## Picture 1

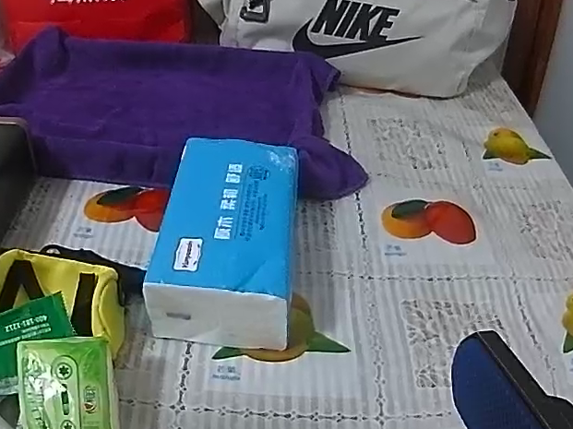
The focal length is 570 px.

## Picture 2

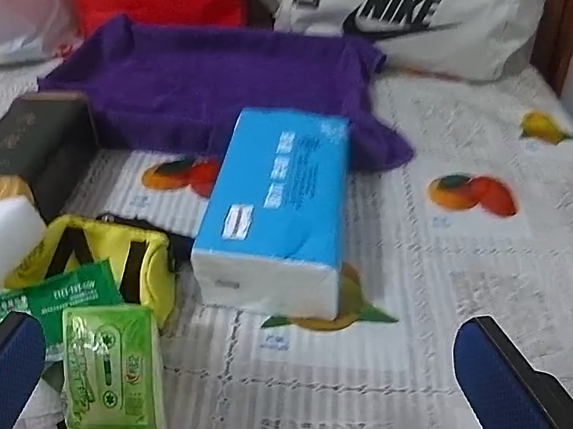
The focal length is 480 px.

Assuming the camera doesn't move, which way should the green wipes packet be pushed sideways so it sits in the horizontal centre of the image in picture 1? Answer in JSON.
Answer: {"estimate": "right"}
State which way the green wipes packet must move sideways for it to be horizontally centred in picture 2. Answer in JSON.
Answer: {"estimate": "right"}
